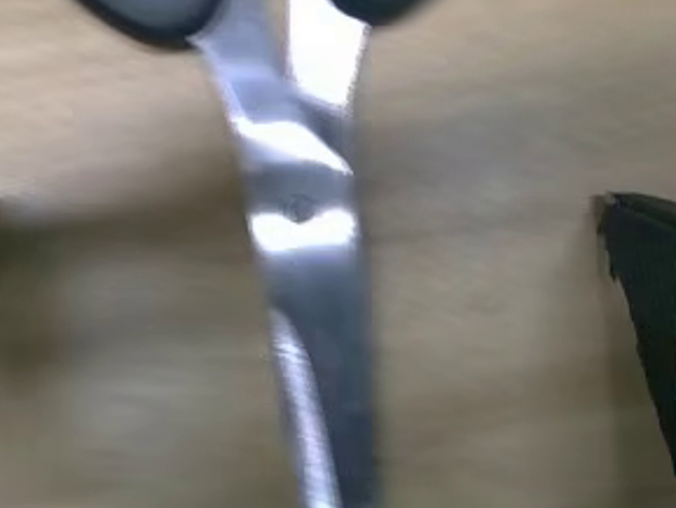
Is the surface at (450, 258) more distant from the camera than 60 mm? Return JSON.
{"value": true}
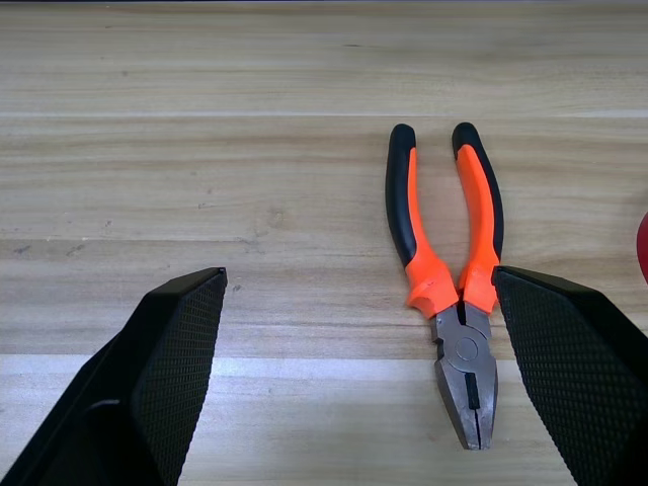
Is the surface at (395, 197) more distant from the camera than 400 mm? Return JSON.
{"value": false}
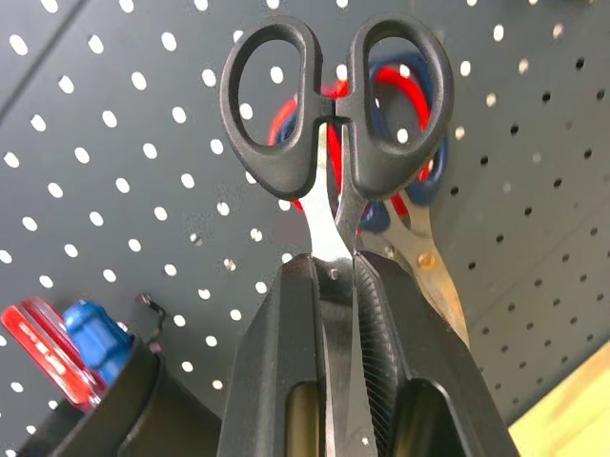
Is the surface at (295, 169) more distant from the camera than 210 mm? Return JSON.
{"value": false}
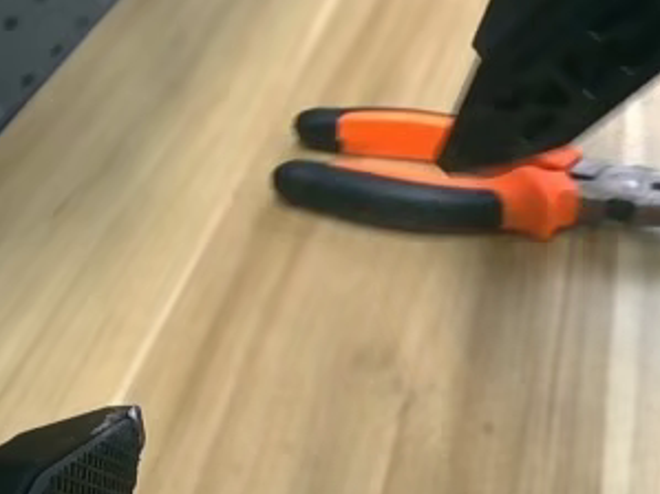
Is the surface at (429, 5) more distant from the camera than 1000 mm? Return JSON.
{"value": false}
